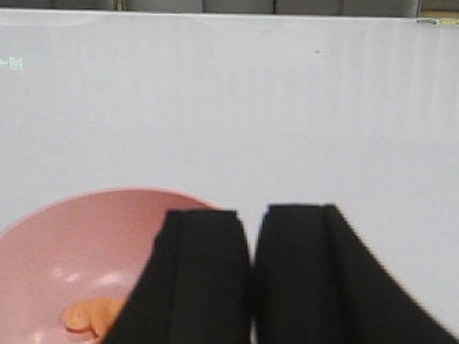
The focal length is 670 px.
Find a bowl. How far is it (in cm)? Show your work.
Location: (81, 247)
Opposite edges: (18, 221), (111, 295)
Size in the image = sqrt((111 - 18)^2 + (295 - 221)^2) = 119 px
Actual size ≈ 7.0 cm
Depth = focal length * actual size / size in the image = 670 * 7.0 / 119 = 39.4 cm
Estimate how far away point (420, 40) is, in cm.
83.0
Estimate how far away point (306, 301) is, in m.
0.096
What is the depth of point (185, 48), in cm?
81.5
